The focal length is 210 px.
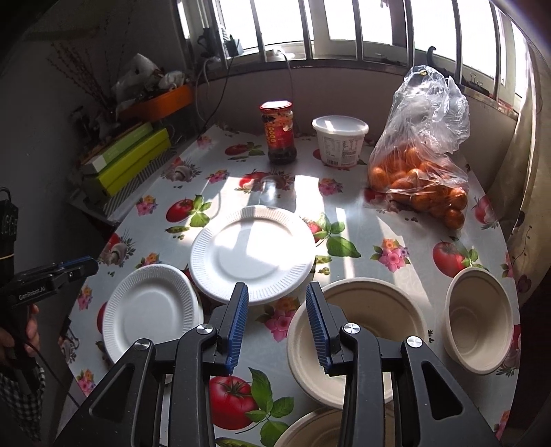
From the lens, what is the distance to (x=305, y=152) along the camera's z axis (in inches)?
19.12

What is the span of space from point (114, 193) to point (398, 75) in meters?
0.824

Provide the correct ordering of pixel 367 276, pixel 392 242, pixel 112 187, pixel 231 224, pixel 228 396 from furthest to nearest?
1. pixel 112 187
2. pixel 231 224
3. pixel 392 242
4. pixel 367 276
5. pixel 228 396

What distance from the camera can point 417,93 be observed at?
0.218 meters

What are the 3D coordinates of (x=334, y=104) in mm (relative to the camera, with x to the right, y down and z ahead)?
(165, -363, 496)

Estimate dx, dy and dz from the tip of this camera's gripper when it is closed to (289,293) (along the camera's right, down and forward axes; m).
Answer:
(0.017, 0.037, 0.125)

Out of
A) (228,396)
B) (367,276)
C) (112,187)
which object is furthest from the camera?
(112,187)

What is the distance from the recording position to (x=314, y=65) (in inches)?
17.22

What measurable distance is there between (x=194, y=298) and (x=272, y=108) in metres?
0.359

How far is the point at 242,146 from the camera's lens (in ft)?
1.827

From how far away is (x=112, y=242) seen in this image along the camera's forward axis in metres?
0.355

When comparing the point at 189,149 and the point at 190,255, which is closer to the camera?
the point at 190,255

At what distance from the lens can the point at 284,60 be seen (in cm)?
45.7

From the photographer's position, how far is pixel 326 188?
379mm

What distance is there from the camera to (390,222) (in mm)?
303

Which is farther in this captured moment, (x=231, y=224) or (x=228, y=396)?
(x=231, y=224)

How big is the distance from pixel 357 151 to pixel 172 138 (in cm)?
59.5

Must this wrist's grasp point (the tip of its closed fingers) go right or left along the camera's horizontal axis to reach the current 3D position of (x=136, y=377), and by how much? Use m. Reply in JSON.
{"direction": "left", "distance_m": 0.046}

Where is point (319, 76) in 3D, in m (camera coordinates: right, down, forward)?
(0.122, -0.432, 0.455)

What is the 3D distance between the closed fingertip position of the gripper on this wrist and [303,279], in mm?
127

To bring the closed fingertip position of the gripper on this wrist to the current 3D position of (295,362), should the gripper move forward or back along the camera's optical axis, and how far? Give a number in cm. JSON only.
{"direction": "forward", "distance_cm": 2.7}

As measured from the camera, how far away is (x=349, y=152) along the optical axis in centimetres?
38.6

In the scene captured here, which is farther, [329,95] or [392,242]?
[329,95]

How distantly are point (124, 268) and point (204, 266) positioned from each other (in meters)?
0.191

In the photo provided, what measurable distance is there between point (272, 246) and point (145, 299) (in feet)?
0.691

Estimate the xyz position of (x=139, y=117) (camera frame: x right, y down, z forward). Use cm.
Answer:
(-45.1, -38.6, 51.8)

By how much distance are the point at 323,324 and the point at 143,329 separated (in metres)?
0.275
